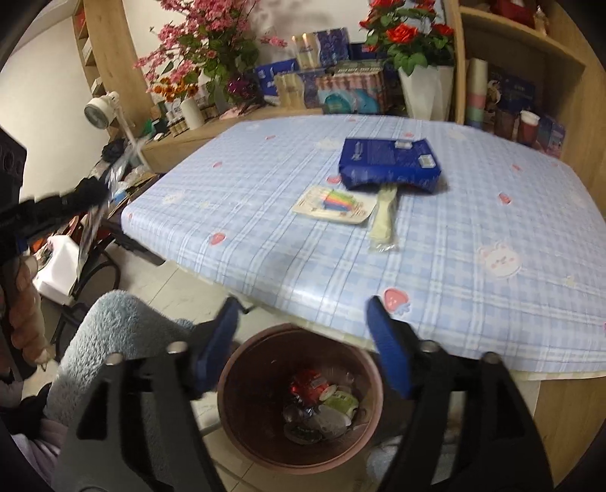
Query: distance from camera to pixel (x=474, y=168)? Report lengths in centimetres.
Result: 33.3
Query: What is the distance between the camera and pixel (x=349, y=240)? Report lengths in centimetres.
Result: 27.9
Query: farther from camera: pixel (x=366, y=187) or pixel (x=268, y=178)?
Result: pixel (x=268, y=178)
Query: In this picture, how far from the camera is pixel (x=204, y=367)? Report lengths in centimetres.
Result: 6.7
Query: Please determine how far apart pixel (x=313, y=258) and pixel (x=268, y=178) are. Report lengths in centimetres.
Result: 22.1
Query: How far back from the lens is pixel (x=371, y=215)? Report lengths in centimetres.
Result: 30.1
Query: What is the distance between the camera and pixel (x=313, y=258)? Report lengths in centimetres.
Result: 27.1
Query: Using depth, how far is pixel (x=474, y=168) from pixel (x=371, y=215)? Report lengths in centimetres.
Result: 25.3
